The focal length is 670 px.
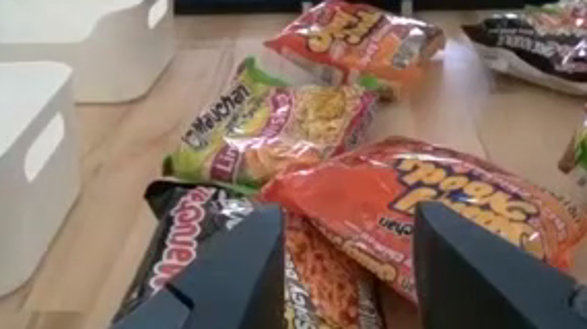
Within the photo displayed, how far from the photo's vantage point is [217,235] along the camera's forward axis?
317 millimetres

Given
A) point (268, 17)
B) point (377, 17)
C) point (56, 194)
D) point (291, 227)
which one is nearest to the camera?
point (291, 227)

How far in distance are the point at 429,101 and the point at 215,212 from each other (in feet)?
0.859

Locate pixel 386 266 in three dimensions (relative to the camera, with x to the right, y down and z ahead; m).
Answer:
(0.041, 0.045, 0.304)

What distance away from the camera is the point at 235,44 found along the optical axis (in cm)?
66.9

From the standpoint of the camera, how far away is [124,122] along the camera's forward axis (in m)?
0.525

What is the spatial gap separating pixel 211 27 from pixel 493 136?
1.158 feet

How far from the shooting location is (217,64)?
62.0cm

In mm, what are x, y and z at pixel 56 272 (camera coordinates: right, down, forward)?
(-130, 59, 368)

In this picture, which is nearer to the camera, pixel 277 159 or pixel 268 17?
pixel 277 159

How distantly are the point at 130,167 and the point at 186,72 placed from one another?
169mm

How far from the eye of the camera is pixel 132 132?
51.1 centimetres

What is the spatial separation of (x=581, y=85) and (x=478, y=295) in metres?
0.484

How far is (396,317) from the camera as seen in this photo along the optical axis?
32.7 centimetres

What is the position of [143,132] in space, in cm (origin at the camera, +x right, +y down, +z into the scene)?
(-11.5, -2.5, 51.0)

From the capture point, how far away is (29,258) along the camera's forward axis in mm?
361

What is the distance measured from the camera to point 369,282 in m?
0.322

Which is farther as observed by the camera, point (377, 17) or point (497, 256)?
point (377, 17)

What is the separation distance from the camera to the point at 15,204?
0.338 m

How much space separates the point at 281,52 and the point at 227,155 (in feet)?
0.499

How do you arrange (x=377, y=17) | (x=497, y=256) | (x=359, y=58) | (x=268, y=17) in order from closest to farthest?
1. (x=497, y=256)
2. (x=359, y=58)
3. (x=377, y=17)
4. (x=268, y=17)

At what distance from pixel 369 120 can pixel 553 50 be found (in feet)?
0.565

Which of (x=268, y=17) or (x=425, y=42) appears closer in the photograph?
(x=425, y=42)
